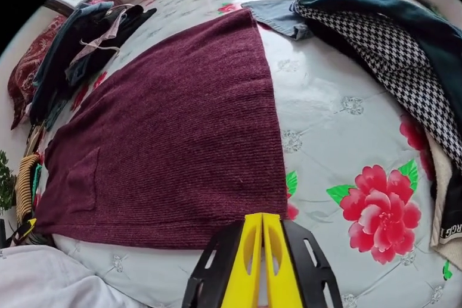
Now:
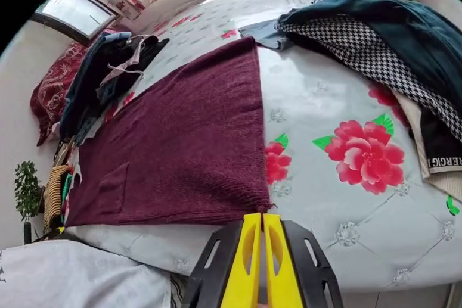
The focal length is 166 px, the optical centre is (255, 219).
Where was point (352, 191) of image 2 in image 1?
[360, 260]
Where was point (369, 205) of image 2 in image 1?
[373, 275]
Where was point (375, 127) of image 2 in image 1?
[399, 178]
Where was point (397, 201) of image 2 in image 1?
[400, 270]
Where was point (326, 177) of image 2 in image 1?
[336, 241]
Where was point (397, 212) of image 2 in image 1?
[398, 281]
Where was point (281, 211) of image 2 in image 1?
hidden
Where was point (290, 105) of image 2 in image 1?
[303, 127]
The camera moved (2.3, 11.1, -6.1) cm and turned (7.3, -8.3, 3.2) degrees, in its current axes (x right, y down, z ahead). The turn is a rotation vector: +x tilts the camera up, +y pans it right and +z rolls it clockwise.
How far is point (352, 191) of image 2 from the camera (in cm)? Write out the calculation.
Same point in image 1: (360, 260)
Lens distortion: too large to triangulate
Estimated depth ~ 22.4 cm
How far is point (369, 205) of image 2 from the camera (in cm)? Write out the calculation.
Same point in image 1: (373, 275)
Lens distortion: too large to triangulate
Estimated depth ~ 21.4 cm
